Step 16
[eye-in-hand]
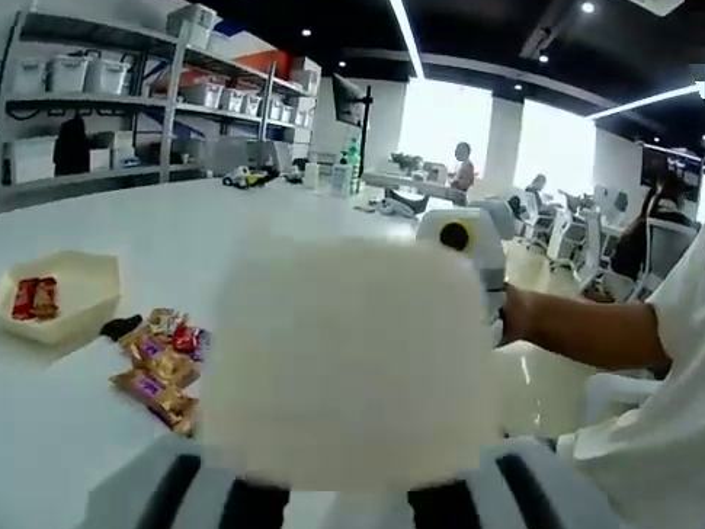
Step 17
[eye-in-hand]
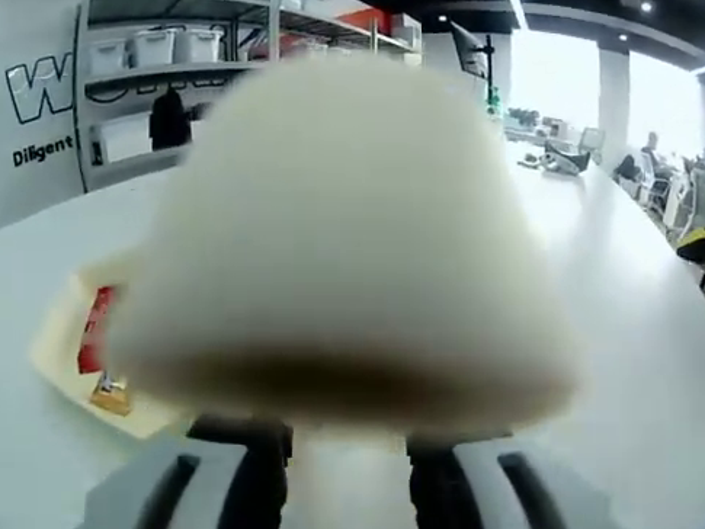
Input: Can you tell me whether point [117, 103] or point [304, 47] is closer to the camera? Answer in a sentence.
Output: Point [117, 103] is nearer.
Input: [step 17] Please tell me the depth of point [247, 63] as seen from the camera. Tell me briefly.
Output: 1.74 meters.
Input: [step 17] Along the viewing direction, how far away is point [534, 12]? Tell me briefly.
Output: Close to 2.92 meters.
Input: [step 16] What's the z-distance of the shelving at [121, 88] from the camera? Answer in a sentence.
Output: The camera is 1.43 meters from the shelving at [121, 88].
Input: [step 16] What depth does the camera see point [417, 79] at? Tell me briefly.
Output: About 4.80 meters.
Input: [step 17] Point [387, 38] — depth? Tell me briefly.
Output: 3.01 meters, roughly.
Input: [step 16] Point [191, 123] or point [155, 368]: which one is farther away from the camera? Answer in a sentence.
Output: I think point [191, 123].
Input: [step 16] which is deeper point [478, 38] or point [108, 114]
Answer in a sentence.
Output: Point [478, 38] lies farther out.
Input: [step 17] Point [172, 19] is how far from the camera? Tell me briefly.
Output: Around 1.50 meters.
